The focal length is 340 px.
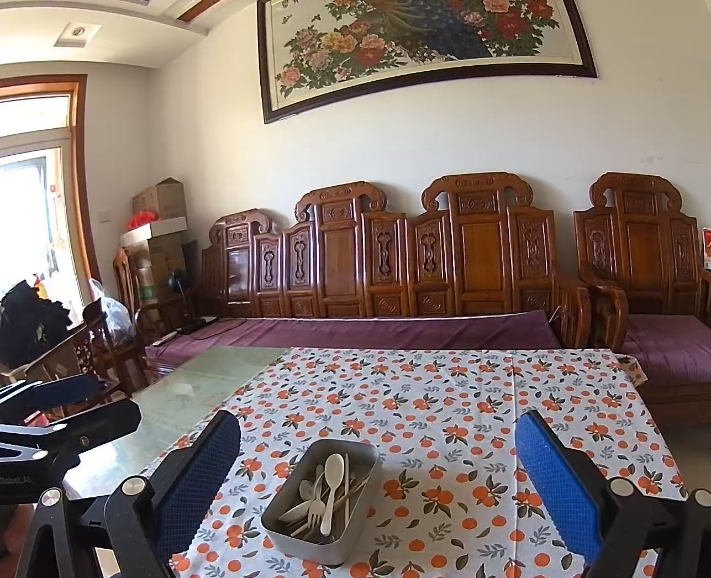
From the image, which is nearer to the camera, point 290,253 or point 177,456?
point 177,456

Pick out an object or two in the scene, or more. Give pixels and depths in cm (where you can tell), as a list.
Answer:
- grey metal tin (283,531)
- orange-patterned tablecloth (435,390): 72.4 cm

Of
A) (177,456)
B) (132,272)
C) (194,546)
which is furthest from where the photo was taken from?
(132,272)

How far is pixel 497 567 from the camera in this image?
0.28 m

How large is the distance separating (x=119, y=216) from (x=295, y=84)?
1549 mm

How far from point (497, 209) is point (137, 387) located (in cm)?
223.7

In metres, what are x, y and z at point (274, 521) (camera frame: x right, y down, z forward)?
(-0.119, 0.319, 0.385)

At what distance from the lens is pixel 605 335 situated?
89.8 cm

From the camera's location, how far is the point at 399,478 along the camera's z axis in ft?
1.57

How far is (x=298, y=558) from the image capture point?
0.34 meters

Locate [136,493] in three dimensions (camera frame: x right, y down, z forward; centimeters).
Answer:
(-5.8, 5.0, 6.2)

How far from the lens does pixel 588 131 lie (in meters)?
1.19

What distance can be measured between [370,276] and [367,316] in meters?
0.20

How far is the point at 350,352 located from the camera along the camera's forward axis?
1001 mm

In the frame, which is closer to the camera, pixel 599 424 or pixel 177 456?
pixel 177 456

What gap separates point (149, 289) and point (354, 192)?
1.43 meters

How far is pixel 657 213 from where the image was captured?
1073mm

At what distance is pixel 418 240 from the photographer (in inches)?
62.19
